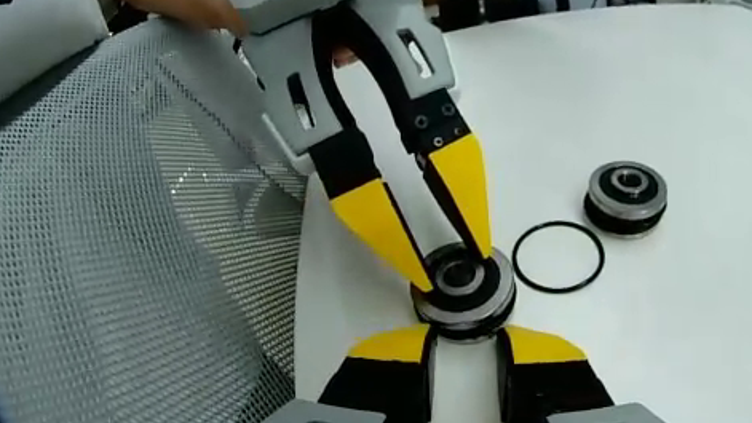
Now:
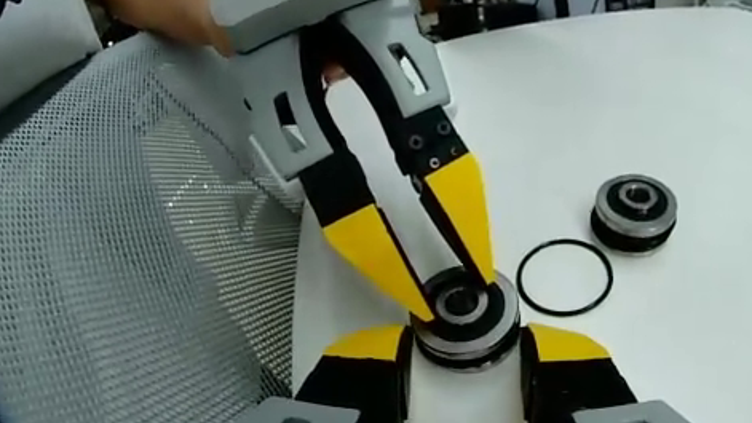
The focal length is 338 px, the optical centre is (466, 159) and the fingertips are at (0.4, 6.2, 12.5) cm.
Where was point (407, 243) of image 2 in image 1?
[410, 216]
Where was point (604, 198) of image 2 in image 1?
[597, 183]
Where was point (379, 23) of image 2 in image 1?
[388, 9]
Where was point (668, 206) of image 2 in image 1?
[658, 191]
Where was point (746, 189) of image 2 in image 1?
[737, 180]
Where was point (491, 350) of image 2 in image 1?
[485, 322]
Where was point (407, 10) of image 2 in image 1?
out of view
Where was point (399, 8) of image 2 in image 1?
out of view
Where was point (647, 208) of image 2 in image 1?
[638, 192]
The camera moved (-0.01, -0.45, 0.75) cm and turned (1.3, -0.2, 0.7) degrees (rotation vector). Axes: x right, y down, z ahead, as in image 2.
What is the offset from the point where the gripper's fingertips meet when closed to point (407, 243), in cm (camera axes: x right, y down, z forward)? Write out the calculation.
Same point in image 1: (410, 216)
Lens distortion: too large to triangulate
Depth by eye ~ 17.7 cm
Right of the camera = (x - centre x) * depth / focal length = (407 - 466) * 17.7 / 338 = -3.1 cm
Down from the camera = (y - centre y) * depth / focal length = (243 - 159) * 17.7 / 338 = 4.4 cm
Offset = (right, down, depth) - fingertips = (-3.1, 4.4, 17.7) - (0.4, 6.2, 12.5) = (-3.5, -1.8, 5.2) cm
If I closed now, would that point be between the fingertips? no
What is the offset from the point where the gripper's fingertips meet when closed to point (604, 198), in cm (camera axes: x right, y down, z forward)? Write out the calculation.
Same point in image 1: (597, 183)
Lens distortion: too large to triangulate
Depth by eye ~ 15.2 cm
Right of the camera ~ 6.6 cm
Down from the camera ~ 1.9 cm
Offset = (right, down, depth) - fingertips = (6.6, 1.9, 15.2) - (0.4, 6.2, 12.5) = (6.2, -4.3, 2.7) cm
If I closed now, would that point be between the fingertips? no
